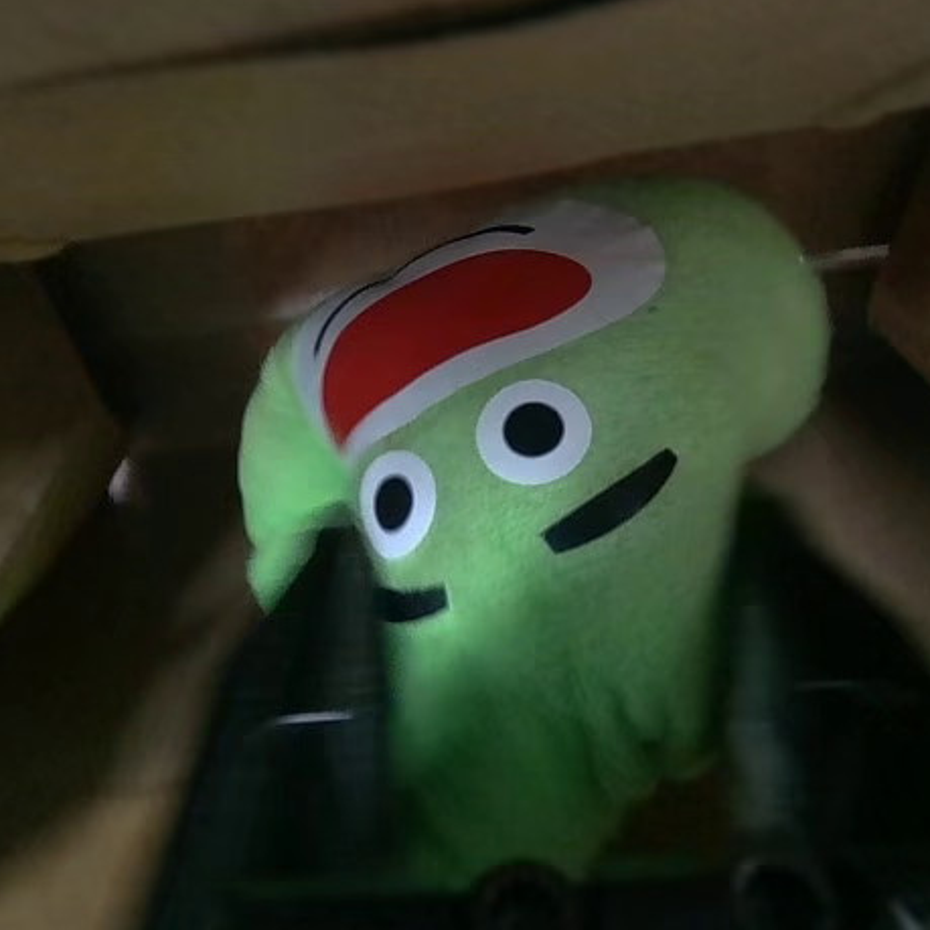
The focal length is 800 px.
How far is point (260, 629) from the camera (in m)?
0.08
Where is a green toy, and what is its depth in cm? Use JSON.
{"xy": [535, 412], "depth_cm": 8.3}
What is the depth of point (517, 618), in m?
0.08
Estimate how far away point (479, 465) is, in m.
0.08
